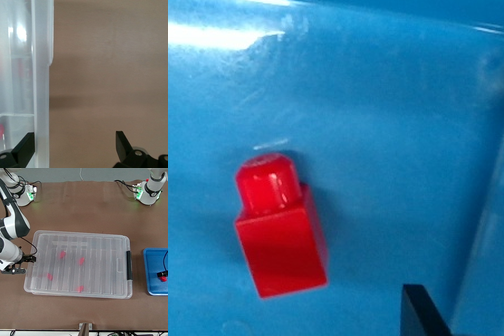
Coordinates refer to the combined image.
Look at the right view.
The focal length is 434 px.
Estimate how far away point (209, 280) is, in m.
0.224
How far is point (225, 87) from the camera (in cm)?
20.0
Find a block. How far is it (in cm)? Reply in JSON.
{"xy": [277, 229], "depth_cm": 18.3}
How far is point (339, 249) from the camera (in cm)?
21.6
